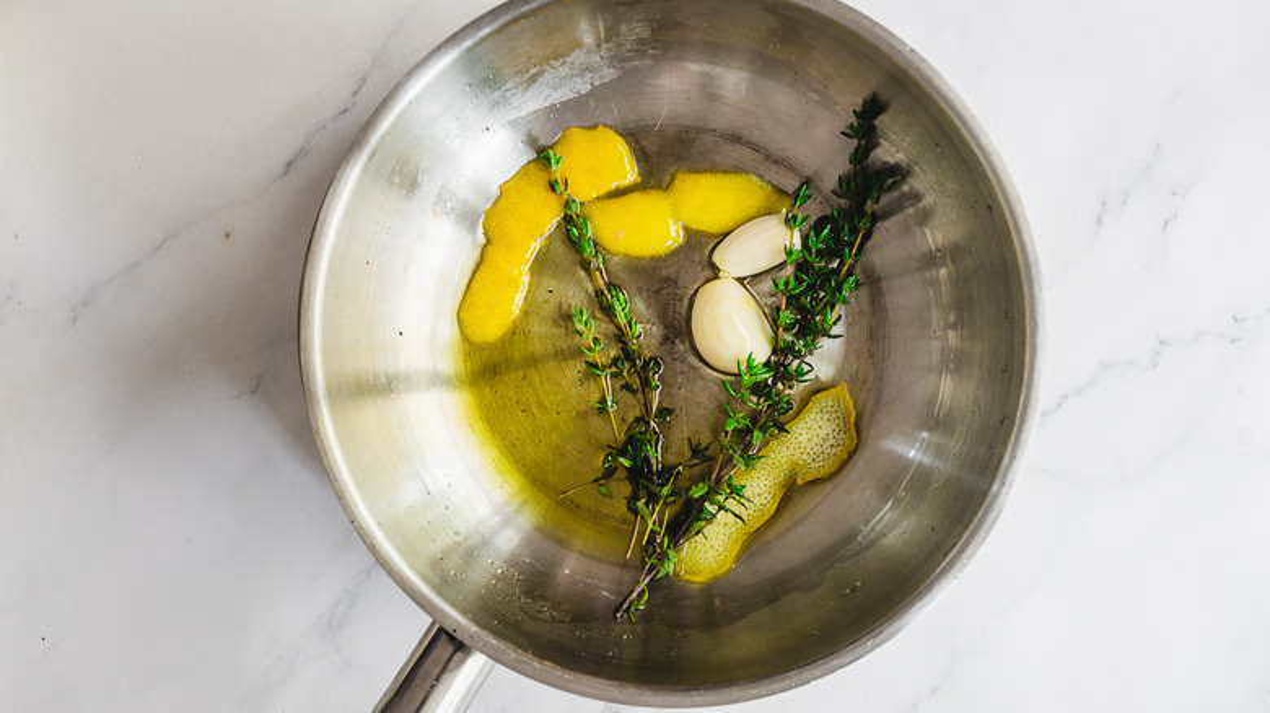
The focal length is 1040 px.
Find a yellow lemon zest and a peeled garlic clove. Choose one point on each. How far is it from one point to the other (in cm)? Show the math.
Yellow lemon zest: at (536, 223), depth ~ 34.4 cm
Peeled garlic clove: at (730, 324), depth ~ 33.5 cm
Difference in the image plane ~ 7.2 cm
Depth difference = 34.4 - 33.5 = 0.9 cm
Straight-line distance = sqrt(difference in the image plane**2 + depth difference**2) = sqrt(7.2**2 + 0.9**2) = 7.3 cm
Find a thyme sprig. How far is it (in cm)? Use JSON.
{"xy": [790, 349], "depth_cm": 31.4}
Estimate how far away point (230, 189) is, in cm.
33.2
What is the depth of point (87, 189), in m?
0.33
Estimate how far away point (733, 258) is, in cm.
33.9
